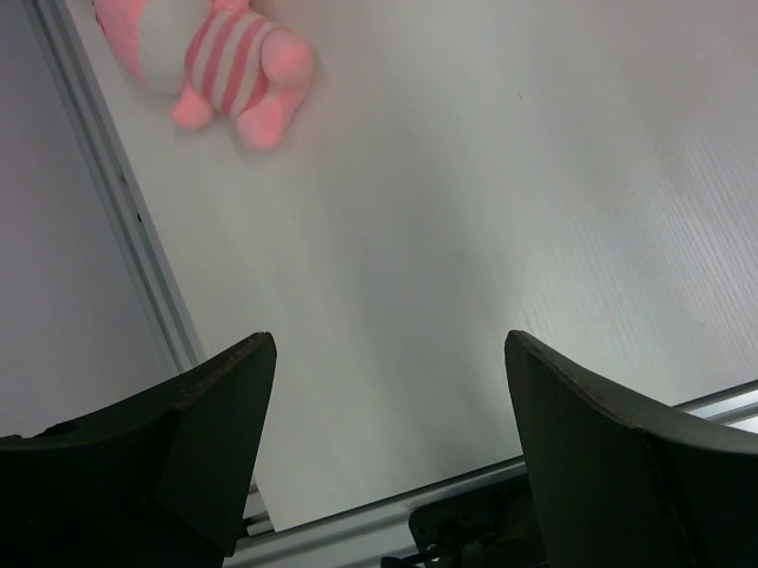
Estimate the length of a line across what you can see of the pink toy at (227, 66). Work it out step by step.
Physical span ≈ 15.3 cm
Edges: (103, 30), (308, 91)
Span in the image = √((308 - 103)² + (91 - 30)²) = 214 px
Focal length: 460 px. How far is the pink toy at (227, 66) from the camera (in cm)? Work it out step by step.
Depth = focal length × physical span / span in the image = 460 × 15.3 / 214 = 32.9 cm
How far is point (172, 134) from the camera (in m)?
0.43
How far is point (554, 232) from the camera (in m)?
0.37
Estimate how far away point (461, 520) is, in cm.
39.0
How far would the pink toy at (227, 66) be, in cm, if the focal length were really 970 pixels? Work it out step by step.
Depth = focal length × physical span / span in the image = 970 × 15.3 / 214 = 69.4 cm
